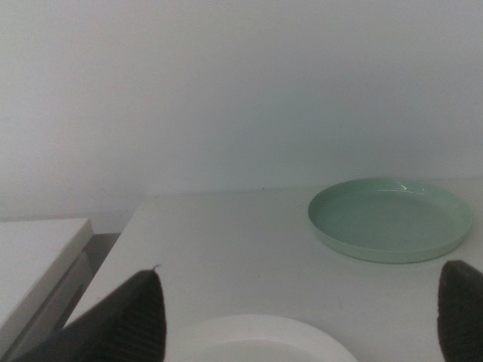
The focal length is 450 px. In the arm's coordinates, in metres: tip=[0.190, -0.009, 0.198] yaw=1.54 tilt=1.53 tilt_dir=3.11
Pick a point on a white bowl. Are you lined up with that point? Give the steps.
White bowl: pixel (257, 345)
Where the gripper would land if it went straight down: below the image
Error right in the image ≈ -0.035 m
Error up in the image ≈ 0.182 m
Image right, in the arm's axes = (cos(yaw), sin(yaw)) = (cos(1.54), sin(1.54)) = (0.031, 1.000)
Image up, in the arm's axes = (-sin(yaw), cos(yaw)) = (-1.000, 0.031)
Move = error right · image right + error up · image up = -0.035 · (0.031, 1.000) + 0.182 · (-1.000, 0.031) = (-0.183, -0.029) m
Target = tip + move = (0.190, -0.009) + (-0.183, -0.029) = (0.007, -0.038) m
Length of the move = √((-0.183)² + (-0.029)²) = 0.185 m
Lined up (within 0.02 m)? 0.185 ≥ 0.02, so no
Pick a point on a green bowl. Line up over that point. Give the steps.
Green bowl: pixel (389, 218)
Where the gripper would land if it went straight down: below the image
Error right in the image ≈ 0.115 m
Error up in the image ≈ 0.387 m
Image right, in the arm's axes = (cos(yaw), sin(yaw)) = (cos(1.54), sin(1.54)) = (0.031, 1.000)
Image up, in the arm's axes = (-sin(yaw), cos(yaw)) = (-1.000, 0.031)
Move = error right · image right + error up · image up = 0.115 · (0.031, 1.000) + 0.387 · (-1.000, 0.031) = (-0.383, 0.127) m
Target = tip + move = (0.190, -0.009) + (-0.383, 0.127) = (-0.193, 0.118) m
Length of the move = √((-0.383)² + 0.127²) = 0.404 m
Lined up already (within 0.02 m)? 0.404 ≥ 0.02, so no
